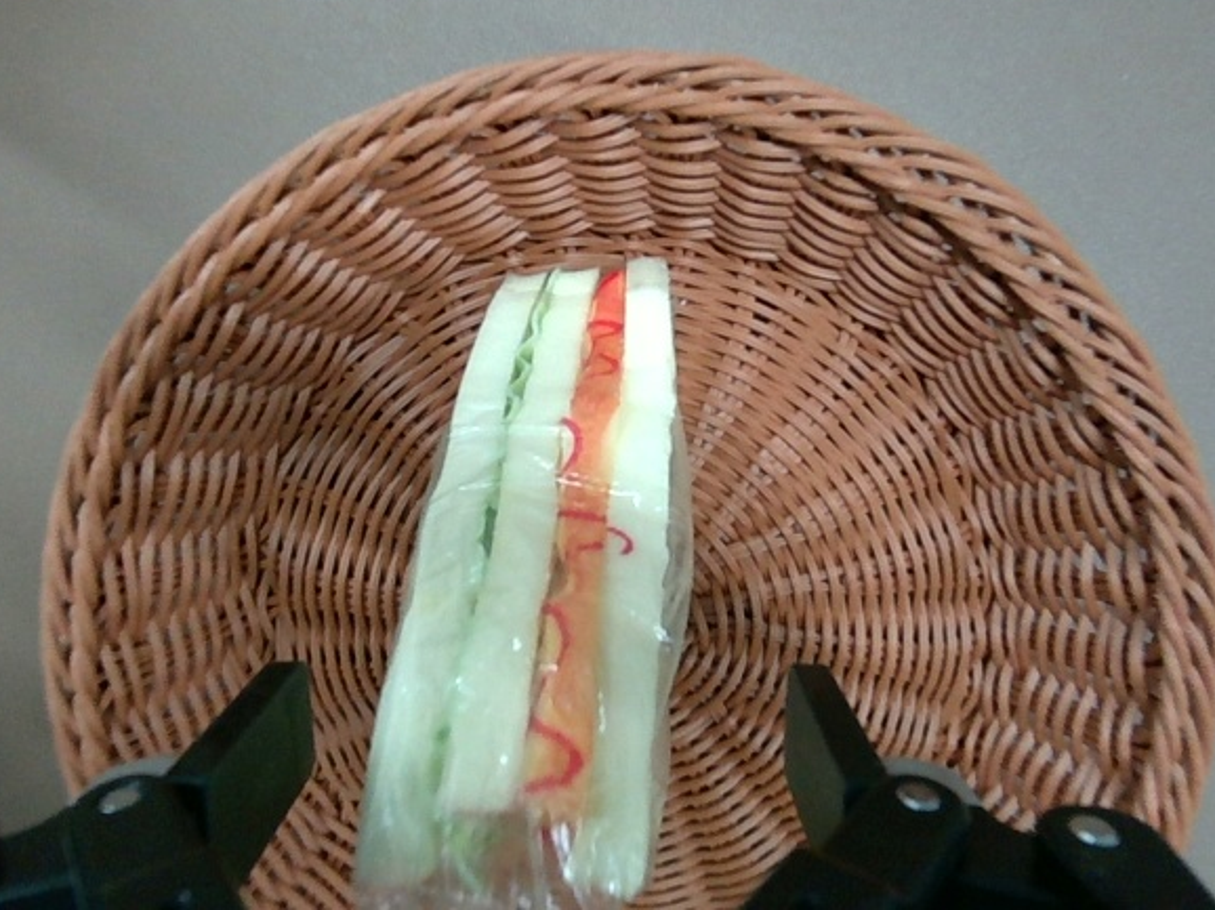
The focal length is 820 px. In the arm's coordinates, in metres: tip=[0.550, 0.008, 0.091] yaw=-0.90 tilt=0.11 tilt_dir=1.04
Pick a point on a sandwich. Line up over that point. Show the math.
Sandwich: pixel (560, 532)
Going straight down, the gripper lands at: (554, 677)
Gap right in the picture ~ 0.002 m
Gap up in the picture ~ 0.030 m
Picture right, in the arm's axes = (cos(yaw), sin(yaw)) = (cos(-0.90), sin(-0.90)) = (0.622, -0.783)
Picture up, in the arm's axes = (-sin(yaw), cos(yaw)) = (0.783, 0.622)
Move = gap right * picture right + gap up * picture up = 0.002 * (0.622, -0.783) + 0.030 * (0.783, 0.622) = (0.025, 0.017) m
New position = tip + move = (0.550, 0.008) + (0.025, 0.017) = (0.575, 0.025) m
Length of the move = sqrt(0.025**2 + 0.017**2) = 0.030 m
Lined up before the move (within 0.02 m)? 0.030 >= 0.02, so no
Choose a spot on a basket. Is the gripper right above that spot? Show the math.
Basket: pixel (946, 429)
Going straight down, the gripper lands at: (554, 677)
Gap right in the picture ~ 0.105 m
Gap up in the picture ~ 0.043 m
Picture right, in the arm's axes = (cos(yaw), sin(yaw)) = (cos(-0.90), sin(-0.90)) = (0.622, -0.783)
Picture up, in the arm's axes = (-sin(yaw), cos(yaw)) = (0.783, 0.622)
Move = gap right * picture right + gap up * picture up = 0.105 * (0.622, -0.783) + 0.043 * (0.783, 0.622) = (0.099, -0.055) m
New position = tip + move = (0.550, 0.008) + (0.099, -0.055) = (0.649, -0.047) m
Length of the move = sqrt(0.099**2 + (-0.055)**2) = 0.113 m
Lined up (within 0.02 m)? 0.113 >= 0.02, so no
